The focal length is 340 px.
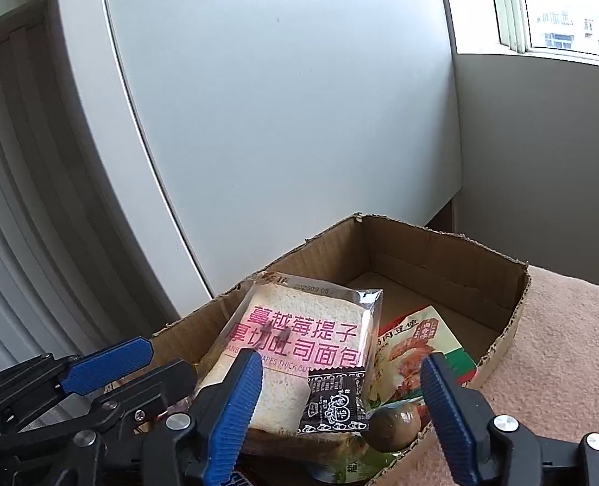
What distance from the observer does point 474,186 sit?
26.95 inches

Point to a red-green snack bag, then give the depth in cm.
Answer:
(418, 347), 17.0 cm

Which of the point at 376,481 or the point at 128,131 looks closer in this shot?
the point at 376,481

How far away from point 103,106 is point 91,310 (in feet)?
0.840

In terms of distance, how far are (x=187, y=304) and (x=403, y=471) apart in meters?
0.228

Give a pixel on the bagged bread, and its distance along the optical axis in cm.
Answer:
(299,341), 17.7 cm

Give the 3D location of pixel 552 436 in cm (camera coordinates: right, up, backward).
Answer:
(14.9, -11.5, -13.2)

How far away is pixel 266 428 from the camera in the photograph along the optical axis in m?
0.137

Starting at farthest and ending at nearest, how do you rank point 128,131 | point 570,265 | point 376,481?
point 570,265, point 128,131, point 376,481

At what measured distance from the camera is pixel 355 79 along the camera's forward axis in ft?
1.303

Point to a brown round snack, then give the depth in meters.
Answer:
(394, 428), 0.113 meters

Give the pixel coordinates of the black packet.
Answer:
(337, 401)

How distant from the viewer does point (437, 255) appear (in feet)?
0.806

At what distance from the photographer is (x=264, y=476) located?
0.155 m

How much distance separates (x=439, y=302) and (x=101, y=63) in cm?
32.9

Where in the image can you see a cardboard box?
(511, 309)

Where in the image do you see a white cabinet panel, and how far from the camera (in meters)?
(283, 119), 0.336 meters

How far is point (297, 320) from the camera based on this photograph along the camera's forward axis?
18.9cm

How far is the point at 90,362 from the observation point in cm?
14.0

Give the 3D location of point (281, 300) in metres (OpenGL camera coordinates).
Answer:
(-0.011, -0.035, -0.203)

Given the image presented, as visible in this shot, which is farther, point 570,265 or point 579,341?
point 570,265

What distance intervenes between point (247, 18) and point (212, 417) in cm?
33.0

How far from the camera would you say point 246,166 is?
1.044ft
